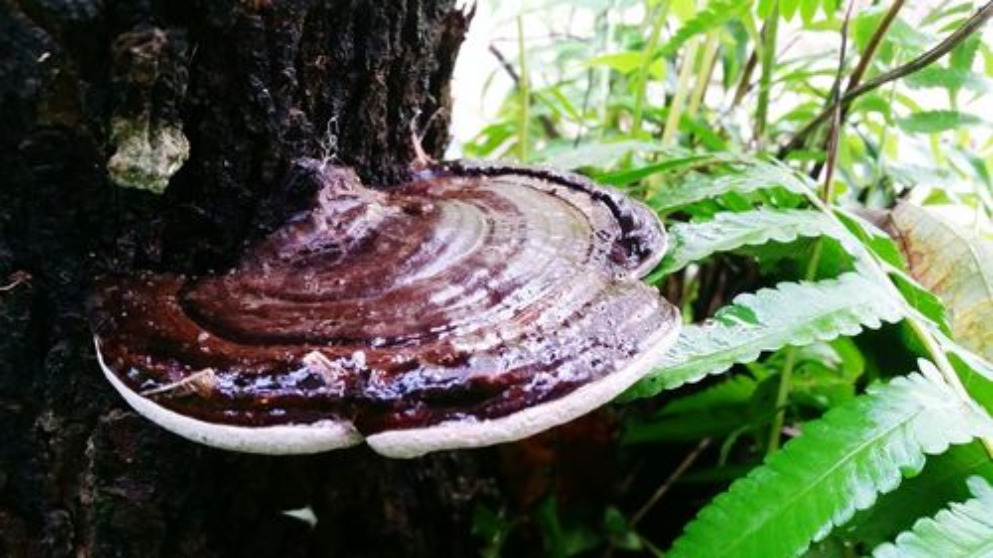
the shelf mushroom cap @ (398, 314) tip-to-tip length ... 14.6 cm
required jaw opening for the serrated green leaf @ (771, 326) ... 1.6 cm
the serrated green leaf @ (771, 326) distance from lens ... 35.3 cm
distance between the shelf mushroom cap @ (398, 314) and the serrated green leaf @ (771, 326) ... 10.0 cm
